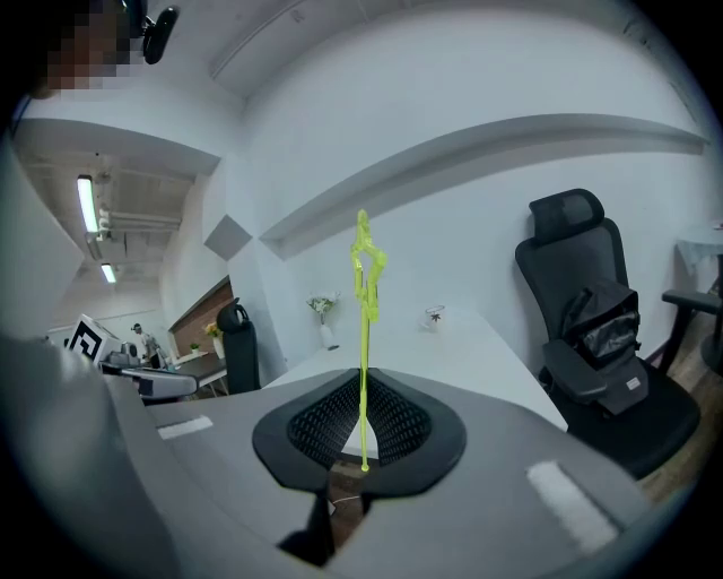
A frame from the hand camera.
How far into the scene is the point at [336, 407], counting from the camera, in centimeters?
7.2
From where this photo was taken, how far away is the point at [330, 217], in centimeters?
88.7
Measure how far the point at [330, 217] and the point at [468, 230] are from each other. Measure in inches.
27.0
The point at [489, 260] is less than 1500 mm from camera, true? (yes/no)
yes
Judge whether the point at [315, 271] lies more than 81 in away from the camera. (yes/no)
no
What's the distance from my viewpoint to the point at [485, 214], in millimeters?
598
